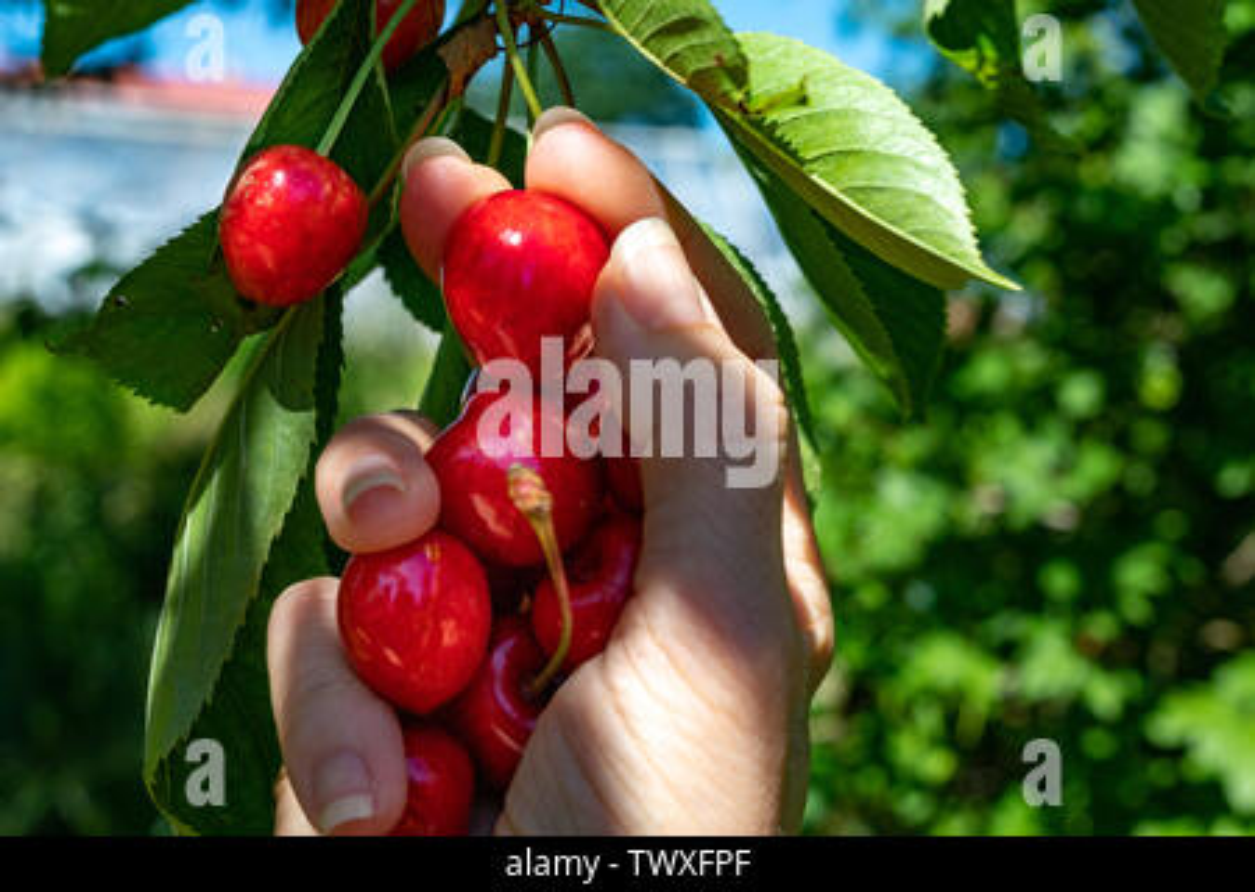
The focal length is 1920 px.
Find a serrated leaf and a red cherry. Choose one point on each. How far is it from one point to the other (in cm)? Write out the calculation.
Serrated leaf: at (249, 667), depth ≈ 29.0 cm
Red cherry: at (416, 620), depth ≈ 23.7 cm
Offset across the image ≈ 3.3 cm
Depth offset = 29.0 − 23.7 = 5.3 cm
Total distance = √(offset across the image² + depth offset²) = √(3.3² + 5.3²) = 6.2 cm
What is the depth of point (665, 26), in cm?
23.9
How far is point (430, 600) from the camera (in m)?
0.24
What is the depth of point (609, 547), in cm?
25.1
